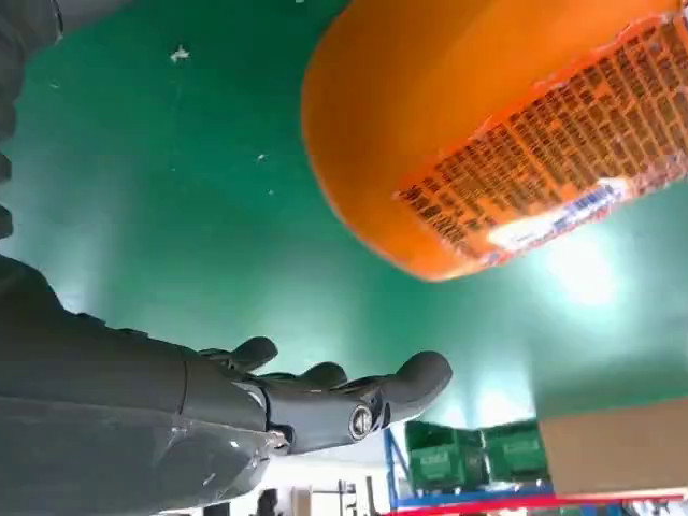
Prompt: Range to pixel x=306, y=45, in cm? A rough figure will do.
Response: It's roughly 15 centimeters from the lens.

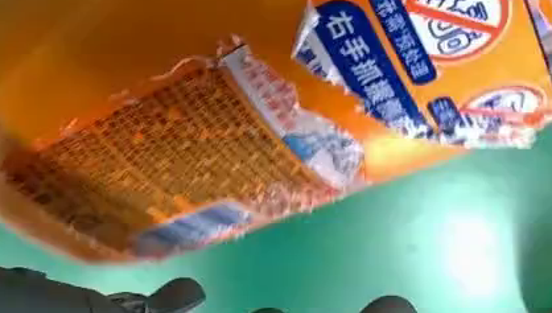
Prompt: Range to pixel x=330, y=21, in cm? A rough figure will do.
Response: It's roughly 10 centimeters from the lens.

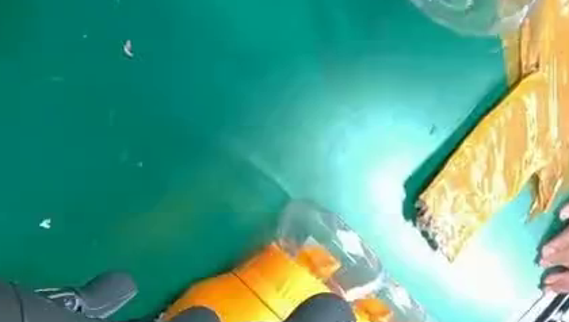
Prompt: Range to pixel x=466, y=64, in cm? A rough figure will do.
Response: It's roughly 39 centimeters from the lens.

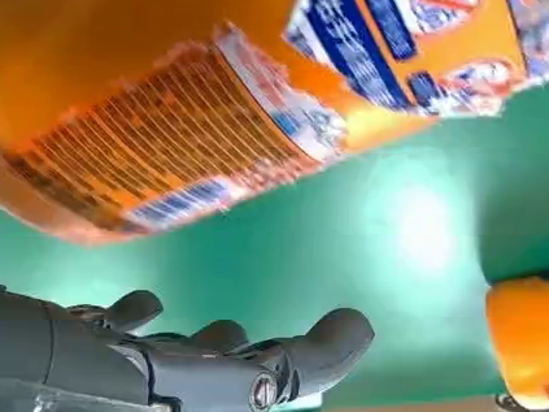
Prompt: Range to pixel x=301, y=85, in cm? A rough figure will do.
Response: It's roughly 11 centimeters from the lens.

